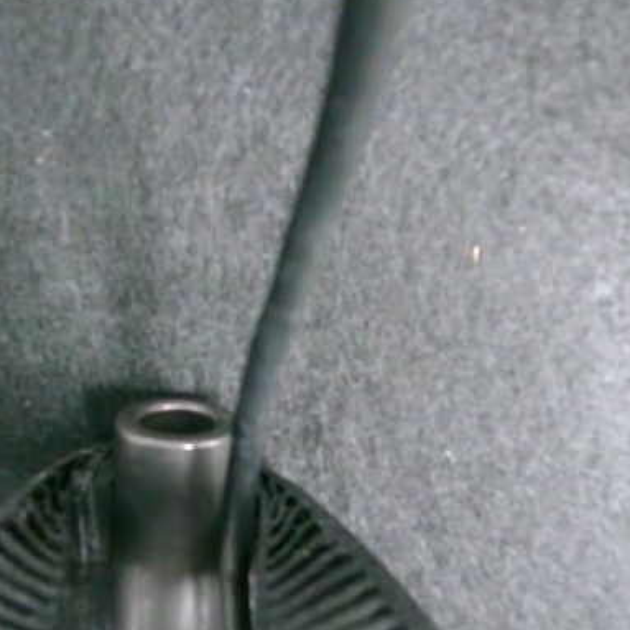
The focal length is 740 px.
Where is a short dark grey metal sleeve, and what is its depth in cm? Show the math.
Pixel: (170, 532)
Edges: (109, 524), (219, 530)
Apparent size = √((219 − 109)² + (530 − 524)²) = 110 px
Physical size ≈ 1.7 cm
Distance = focal length × physical size ÷ apparent size = 740 × 1.7 ÷ 110 = 11.4 cm
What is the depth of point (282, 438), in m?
0.127
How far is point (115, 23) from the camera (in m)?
0.110
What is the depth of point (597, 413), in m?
0.120
